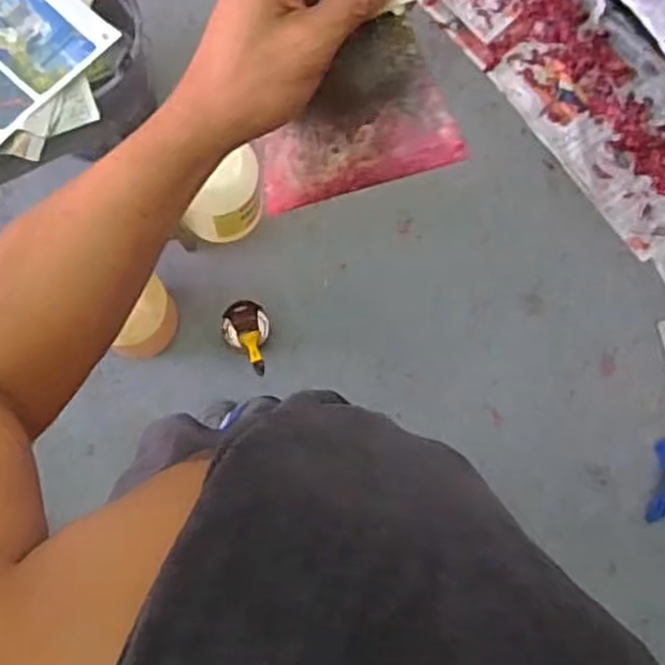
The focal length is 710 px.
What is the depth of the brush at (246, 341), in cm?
140.0
